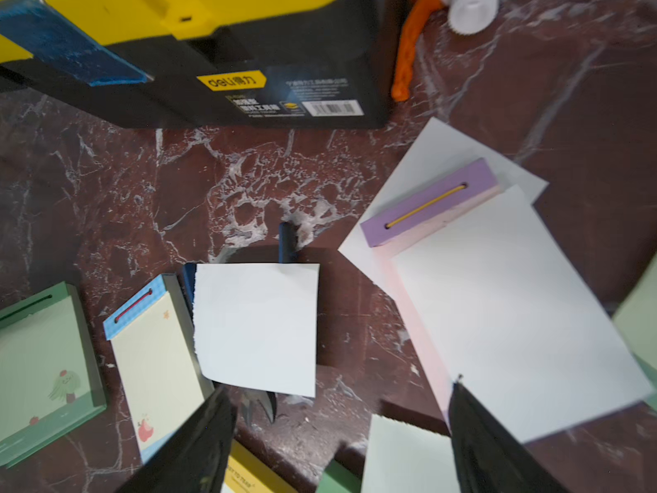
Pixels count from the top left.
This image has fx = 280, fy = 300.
left shift needed to align gripper with the loose page at (256, 326)?
(A) Yes
(B) No
(A) Yes
What is the projected distance from the fingertips to the loose page at (256, 326) along the approach direction?
(A) 0.112 meters
(B) 0.061 meters
(A) 0.112 meters
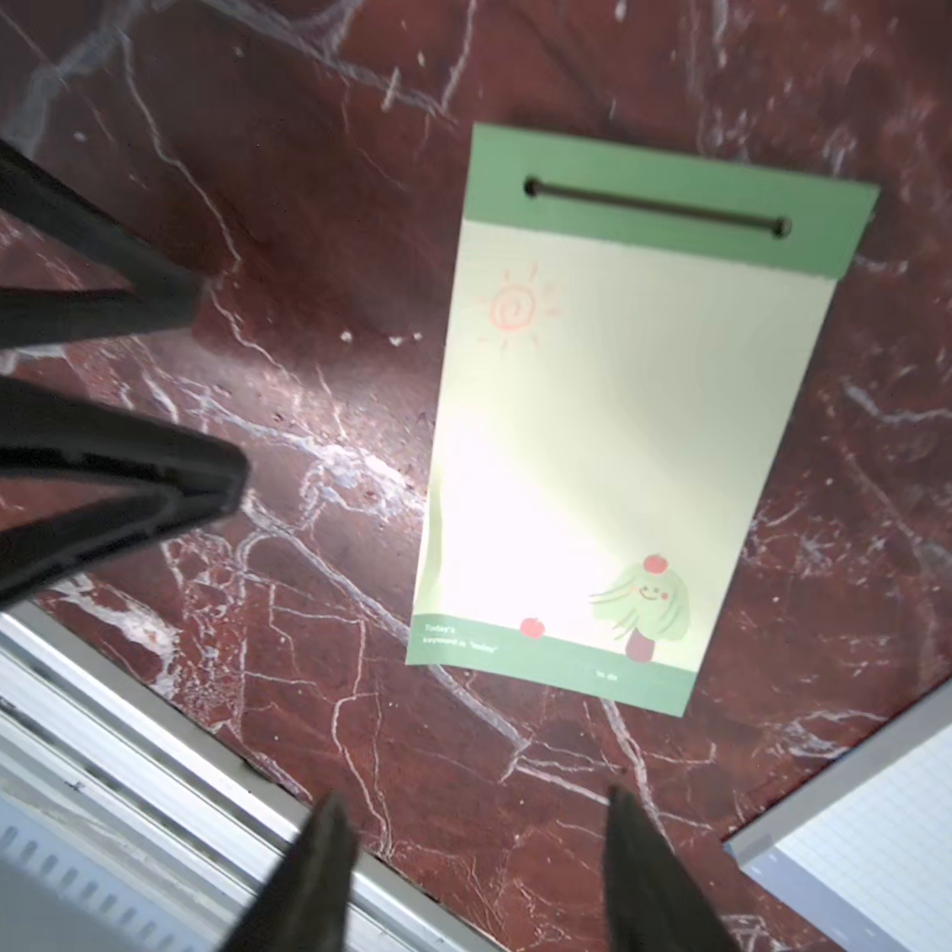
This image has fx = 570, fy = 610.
left shift needed to align gripper with the tree?
(A) Yes
(B) No
(B) No
What is the projected distance from the fingertips to the tree along the approach direction?
(A) 0.043 meters
(B) 0.023 meters
(C) 0.013 meters
(D) 0.079 meters
(D) 0.079 meters
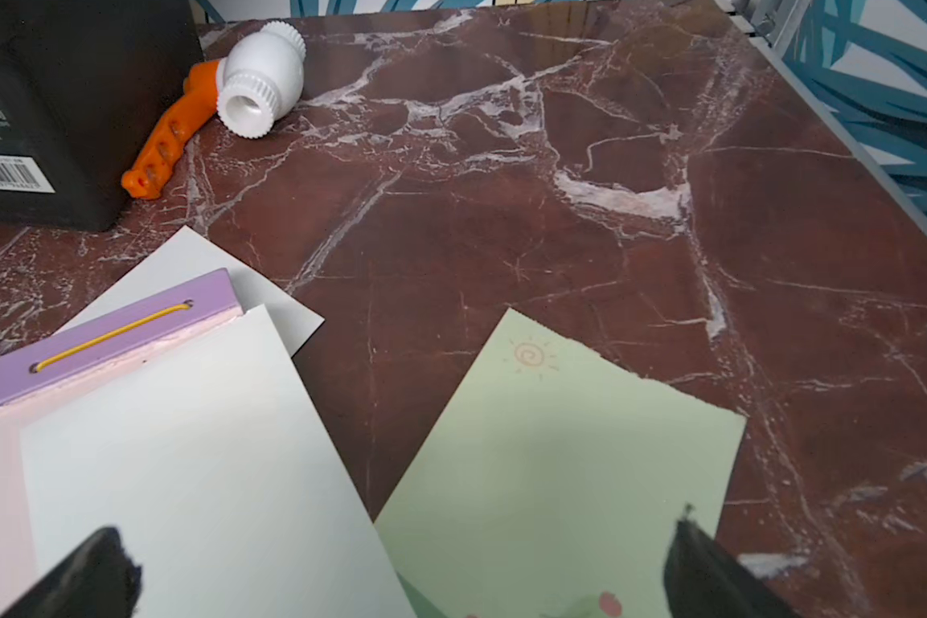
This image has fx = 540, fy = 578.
left shift needed to align gripper with the loose green page at (554, 479)?
(A) No
(B) Yes
(A) No
What is the projected distance from the fingertips to the loose green page at (554, 479) along the approach direction?
(A) 0.102 meters
(B) 0.048 meters
(C) 0.070 meters
(C) 0.070 meters
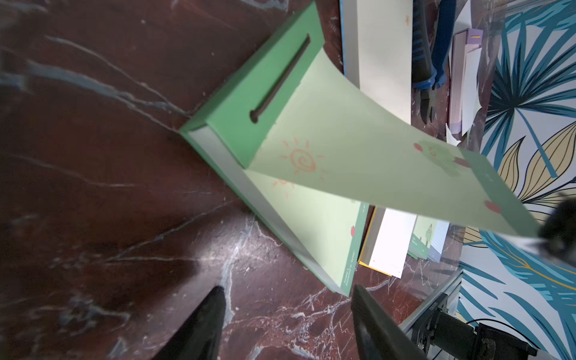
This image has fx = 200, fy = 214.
left shift needed to align gripper with the green page at (374, 150)?
(A) Yes
(B) No
(B) No
What is the projected distance from the fingertips to the green page at (374, 150) along the approach direction?
(A) 0.029 meters
(B) 0.018 meters
(C) 0.047 meters
(A) 0.029 meters
